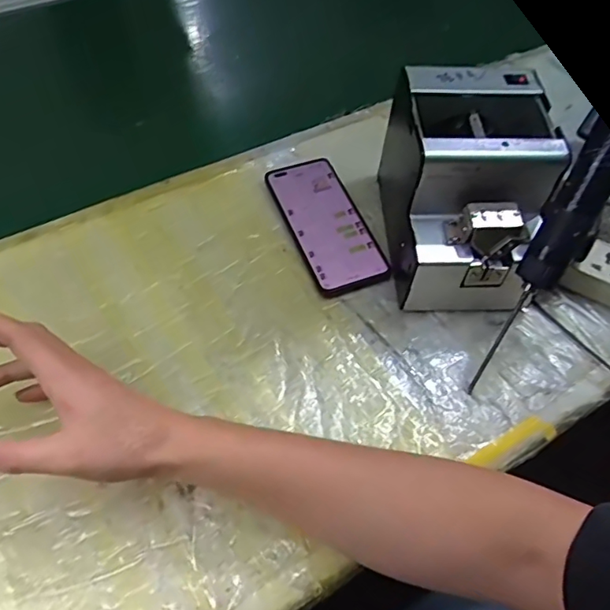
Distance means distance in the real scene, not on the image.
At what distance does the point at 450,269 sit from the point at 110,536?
33.6cm

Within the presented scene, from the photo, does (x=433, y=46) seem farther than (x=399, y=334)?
Yes

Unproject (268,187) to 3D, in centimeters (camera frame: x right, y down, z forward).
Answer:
(-3.9, -12.3, 57.9)

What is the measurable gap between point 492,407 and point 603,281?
160 mm

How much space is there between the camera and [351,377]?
47.9 centimetres

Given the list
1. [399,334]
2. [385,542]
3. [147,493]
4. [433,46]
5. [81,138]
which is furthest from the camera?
[81,138]

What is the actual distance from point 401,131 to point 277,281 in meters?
0.177

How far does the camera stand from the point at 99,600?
37.8 cm

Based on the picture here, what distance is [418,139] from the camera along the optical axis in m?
0.447

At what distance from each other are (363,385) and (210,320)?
0.486ft

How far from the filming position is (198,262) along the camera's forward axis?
52.8 centimetres

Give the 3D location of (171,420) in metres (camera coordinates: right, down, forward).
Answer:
(-0.093, 0.080, 0.382)

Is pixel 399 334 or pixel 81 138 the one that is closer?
pixel 399 334

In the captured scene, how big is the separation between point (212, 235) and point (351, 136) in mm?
211

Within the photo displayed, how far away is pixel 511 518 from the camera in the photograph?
353 millimetres

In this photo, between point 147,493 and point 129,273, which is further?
point 129,273

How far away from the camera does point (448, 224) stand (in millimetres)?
473

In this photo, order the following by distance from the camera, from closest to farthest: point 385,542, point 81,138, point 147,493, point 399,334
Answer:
point 385,542 → point 147,493 → point 399,334 → point 81,138

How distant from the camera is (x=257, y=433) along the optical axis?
15.38 inches

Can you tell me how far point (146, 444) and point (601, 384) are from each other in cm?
38.1

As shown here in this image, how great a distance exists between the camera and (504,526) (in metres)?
0.352

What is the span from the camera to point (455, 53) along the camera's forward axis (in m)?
0.788

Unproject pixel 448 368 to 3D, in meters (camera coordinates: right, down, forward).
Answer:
(0.126, 0.056, 0.486)
